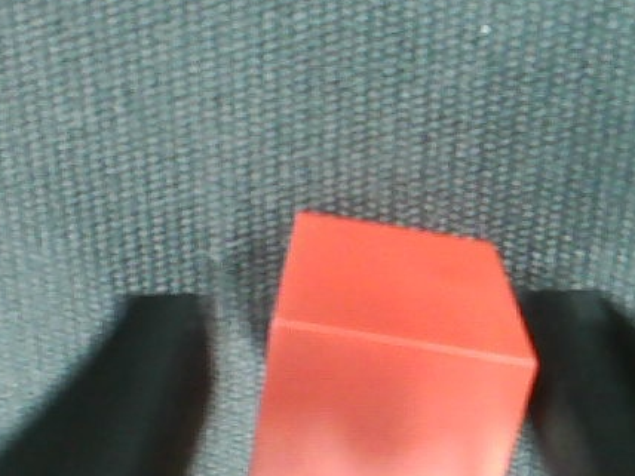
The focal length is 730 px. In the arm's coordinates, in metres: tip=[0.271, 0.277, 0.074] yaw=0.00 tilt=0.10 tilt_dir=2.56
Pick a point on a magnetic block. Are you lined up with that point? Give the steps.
Magnetic block: at (404, 364)
Where the gripper would land: (355, 324)
Error right in the picture ≈ 0.008 m
Error up in the picture ≈ 0.011 m, after correcting for the viewing angle (in raw pixels, the point is below the landing spot)
Picture right, in the arm's axes = (cos(yaw), sin(yaw)) = (cos(0.00), sin(0.00)) = (1.000, 0.000)
Picture up, in the arm's axes = (-sin(yaw), cos(yaw)) = (0.000, 1.000)
Move = error right · picture right + error up · picture up = 0.008 · (1.000, 0.000) + 0.011 · (0.000, 1.000) = (0.008, 0.011) m
Goal = tip + move = (0.271, 0.277) + (0.008, 0.011) = (0.279, 0.288) m
Distance to move = √(0.008² + 0.011²) = 0.014 m
Lined up (within 0.02 m)? 0.014 < 0.02, so yes
